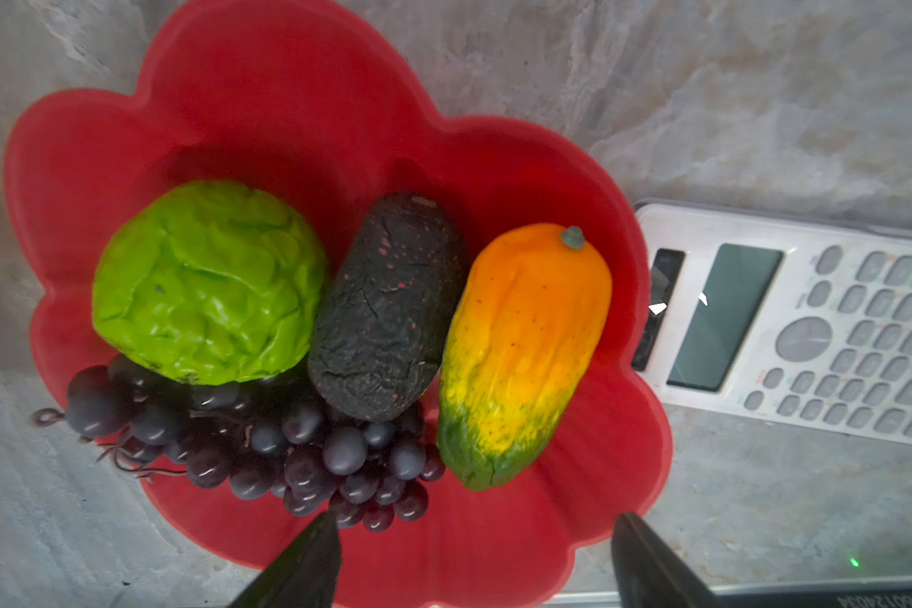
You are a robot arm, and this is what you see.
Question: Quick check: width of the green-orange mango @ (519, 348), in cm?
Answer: 4.4

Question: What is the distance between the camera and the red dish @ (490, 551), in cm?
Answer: 18.8

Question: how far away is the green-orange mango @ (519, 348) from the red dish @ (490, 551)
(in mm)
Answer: 131

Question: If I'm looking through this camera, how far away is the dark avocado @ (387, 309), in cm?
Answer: 11.9

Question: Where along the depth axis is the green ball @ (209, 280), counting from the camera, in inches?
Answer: 4.3

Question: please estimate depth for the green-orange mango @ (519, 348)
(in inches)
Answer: 4.2

